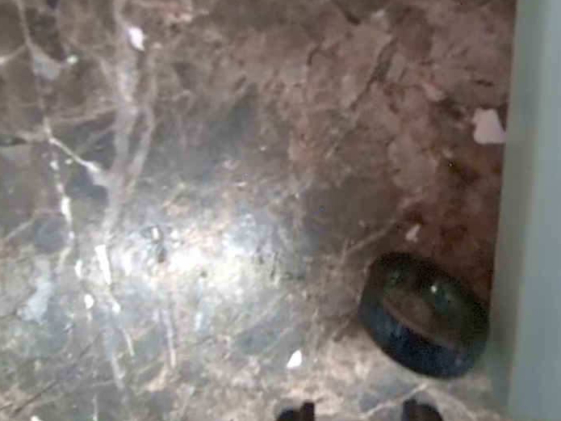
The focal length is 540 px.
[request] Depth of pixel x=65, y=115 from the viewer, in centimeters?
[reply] 11.2 centimeters
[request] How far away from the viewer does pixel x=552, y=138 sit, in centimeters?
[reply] 7.7 centimeters
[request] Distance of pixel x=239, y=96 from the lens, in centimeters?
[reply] 10.3 centimeters
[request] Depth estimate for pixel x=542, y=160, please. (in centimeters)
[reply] 7.8 centimeters
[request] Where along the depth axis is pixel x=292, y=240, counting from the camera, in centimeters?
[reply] 11.2 centimeters
